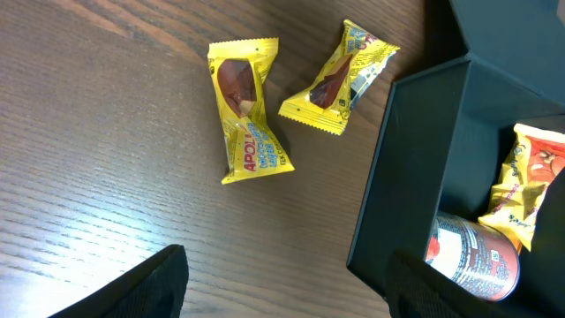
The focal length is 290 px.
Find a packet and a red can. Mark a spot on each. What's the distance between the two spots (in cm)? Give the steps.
Packet: at (240, 58), depth ≈ 20.8 cm
Red can: at (471, 252), depth ≈ 21.6 cm
Gap across the image ≈ 22.6 cm
Depth gap = 21.6 − 20.8 = 0.8 cm
Distance = √(gap across the image² + depth gap²) = √(22.6² + 0.8²) = 22.6 cm
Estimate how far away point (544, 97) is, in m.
0.221
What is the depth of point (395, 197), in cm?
23.1
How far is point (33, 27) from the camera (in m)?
0.191
